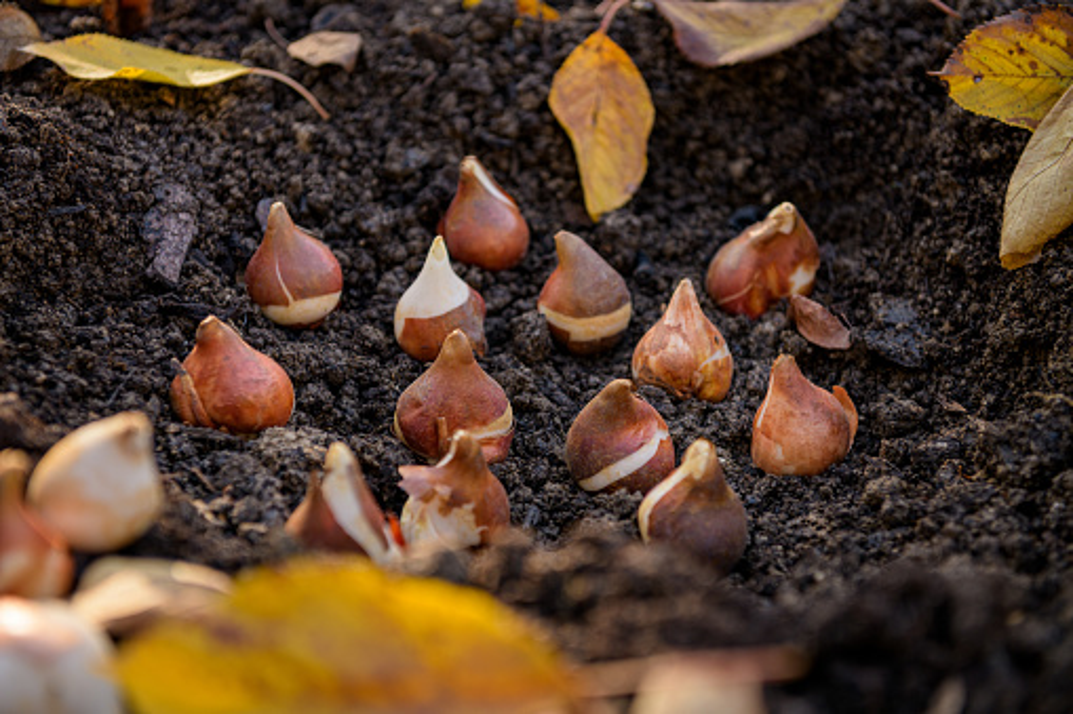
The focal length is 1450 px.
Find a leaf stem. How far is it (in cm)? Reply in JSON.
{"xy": [294, 87], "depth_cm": 57.0}
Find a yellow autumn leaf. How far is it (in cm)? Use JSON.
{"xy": [603, 121], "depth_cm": 56.9}
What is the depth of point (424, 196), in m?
0.558
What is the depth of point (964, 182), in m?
0.541
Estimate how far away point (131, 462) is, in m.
0.375
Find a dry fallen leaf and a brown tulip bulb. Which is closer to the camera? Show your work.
Dry fallen leaf: at (148, 64), depth ≈ 54.3 cm
Brown tulip bulb: at (696, 510), depth ≈ 43.0 cm
Depths: 43.0 < 54.3
Closer: brown tulip bulb
